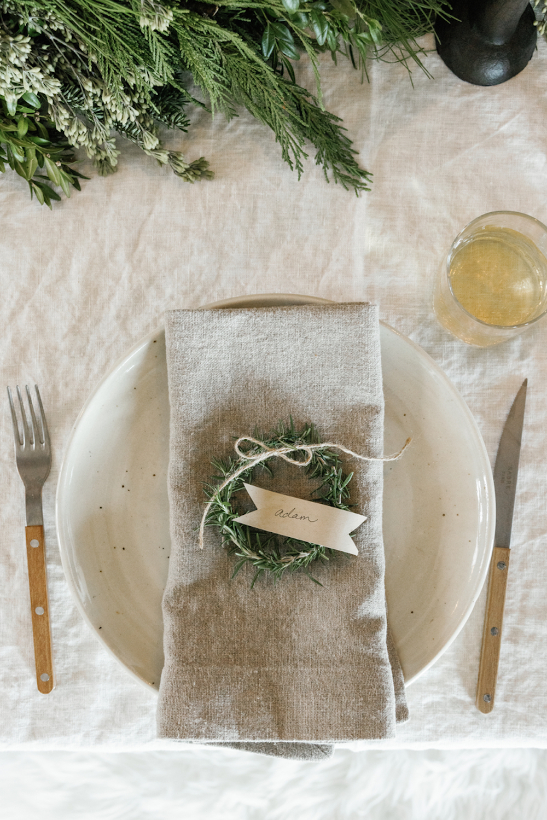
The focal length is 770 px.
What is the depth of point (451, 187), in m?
0.561
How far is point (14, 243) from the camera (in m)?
0.560
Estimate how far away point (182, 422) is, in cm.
47.2
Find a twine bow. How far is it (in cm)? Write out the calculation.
Pixel: (284, 455)
Endpoints: (206, 506), (411, 438)
Size in the image = √((411 - 206)² + (506 - 438)²) = 216 px
Physical size ≈ 12.5 cm
Depth = focal length · physical size / size in the image = 770 · 12.5 / 216 = 44.6 cm
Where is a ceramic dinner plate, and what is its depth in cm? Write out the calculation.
Pixel: (139, 504)
Endpoints: (57, 507), (493, 500)
Size in the image = √((493 - 57)² + (507 - 500)²) = 436 px
Physical size ≈ 28.2 cm
Depth = focal length · physical size / size in the image = 770 · 28.2 / 436 = 49.8 cm
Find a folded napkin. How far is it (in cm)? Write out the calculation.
Pixel: (292, 621)
Endpoints: (269, 310), (279, 752)
Size in the image = √((279 - 269)² + (752 - 310)²) = 442 px
Physical size ≈ 26.6 cm
Depth = focal length · physical size / size in the image = 770 · 26.6 / 442 = 46.3 cm
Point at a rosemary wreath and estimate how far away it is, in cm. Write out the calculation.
Pixel: (270, 543)
Endpoints: (232, 577), (315, 430)
Size in the image = √((315 - 232)² + (577 - 430)²) = 169 px
Physical size ≈ 10.1 cm
Depth = focal length · physical size / size in the image = 770 · 10.1 / 169 = 46.0 cm
